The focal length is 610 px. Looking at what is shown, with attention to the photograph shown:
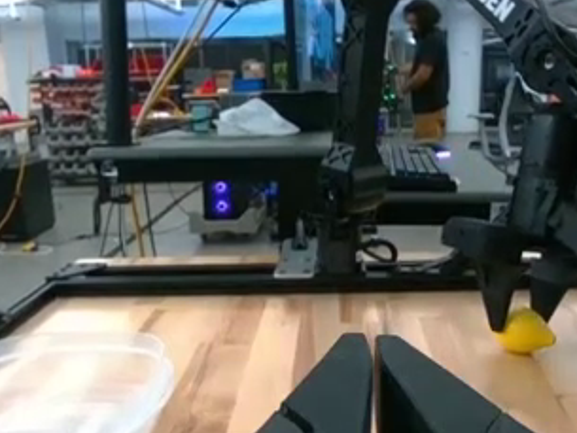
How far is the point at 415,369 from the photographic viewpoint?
3.42 inches

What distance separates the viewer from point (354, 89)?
27.99 inches

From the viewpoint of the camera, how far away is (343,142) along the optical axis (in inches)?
28.82

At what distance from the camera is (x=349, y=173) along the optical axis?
73.7 cm

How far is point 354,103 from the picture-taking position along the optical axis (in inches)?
28.11

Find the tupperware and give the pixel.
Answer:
(36, 403)

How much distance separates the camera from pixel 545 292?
1.926 feet

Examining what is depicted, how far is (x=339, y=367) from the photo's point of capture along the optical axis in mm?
88
